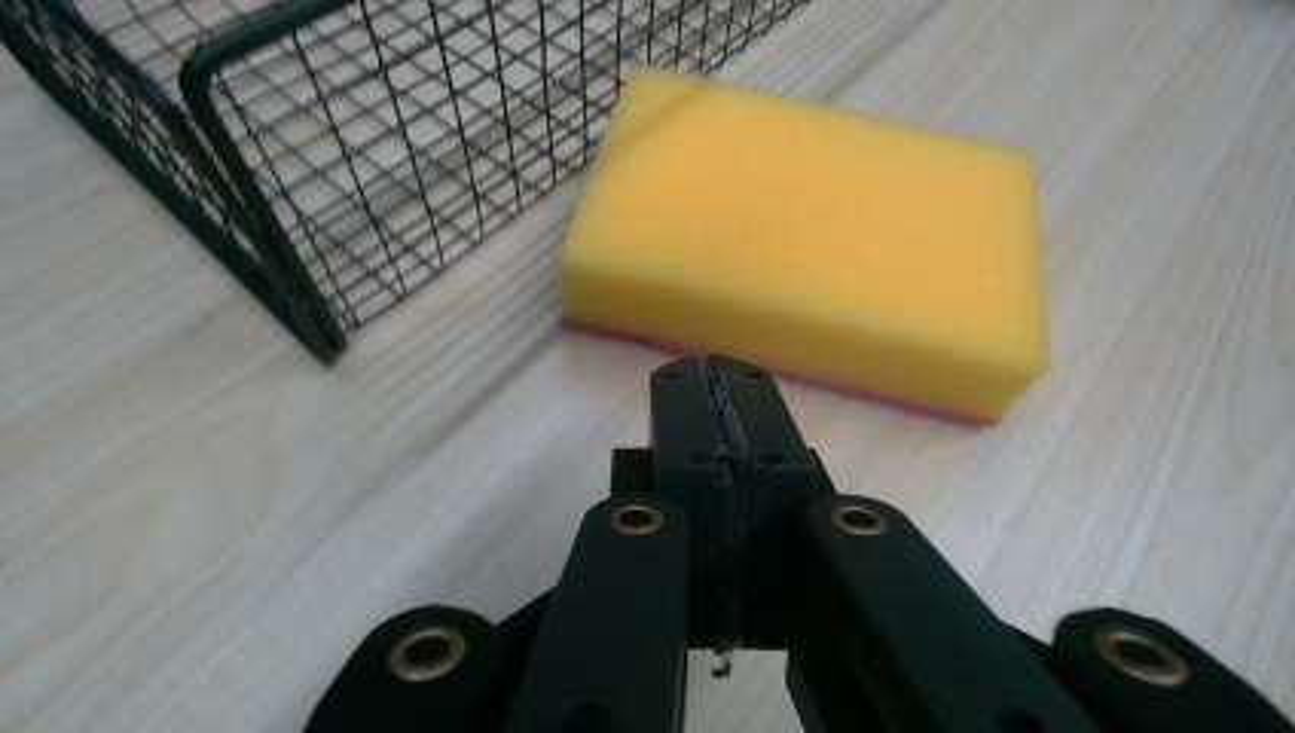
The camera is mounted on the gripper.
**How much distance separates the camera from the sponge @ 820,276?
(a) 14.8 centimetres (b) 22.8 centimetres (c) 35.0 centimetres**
a

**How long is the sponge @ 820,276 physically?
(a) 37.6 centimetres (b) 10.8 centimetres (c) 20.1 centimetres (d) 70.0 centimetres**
b

